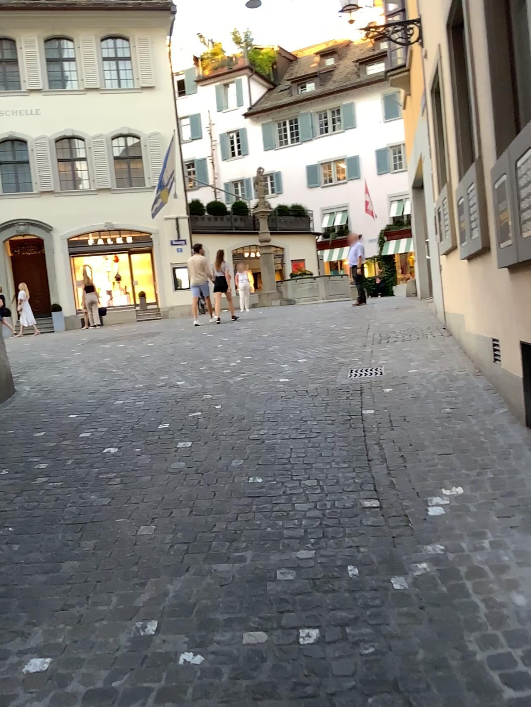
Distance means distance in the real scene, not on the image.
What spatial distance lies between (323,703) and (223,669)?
1.26 feet

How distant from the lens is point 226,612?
2642 mm

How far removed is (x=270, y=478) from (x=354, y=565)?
1.22 meters

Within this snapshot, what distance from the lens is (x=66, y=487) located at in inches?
166

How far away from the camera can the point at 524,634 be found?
91.9 inches

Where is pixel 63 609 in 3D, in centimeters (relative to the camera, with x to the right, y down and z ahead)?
(-84, 106, 278)

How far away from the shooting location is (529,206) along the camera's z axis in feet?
12.0

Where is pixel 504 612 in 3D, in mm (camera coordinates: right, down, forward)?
(889, 963, 2476)

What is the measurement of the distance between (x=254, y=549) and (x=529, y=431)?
91.8 inches

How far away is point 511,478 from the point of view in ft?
12.2

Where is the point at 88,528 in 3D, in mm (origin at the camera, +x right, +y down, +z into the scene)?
(-948, 938, 3584)

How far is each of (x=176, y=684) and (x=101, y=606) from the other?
0.68 meters

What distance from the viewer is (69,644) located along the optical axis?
2.52 metres

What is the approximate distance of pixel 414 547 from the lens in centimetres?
307

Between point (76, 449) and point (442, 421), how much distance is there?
273cm

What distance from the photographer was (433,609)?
255 cm

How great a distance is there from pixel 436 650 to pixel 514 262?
2560mm

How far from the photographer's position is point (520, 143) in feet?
12.0
